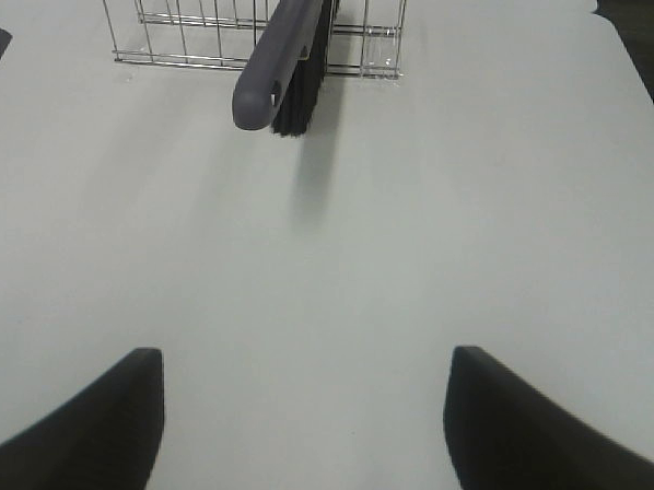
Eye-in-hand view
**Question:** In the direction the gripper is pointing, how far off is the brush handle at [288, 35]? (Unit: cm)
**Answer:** 31.7 centimetres or so.

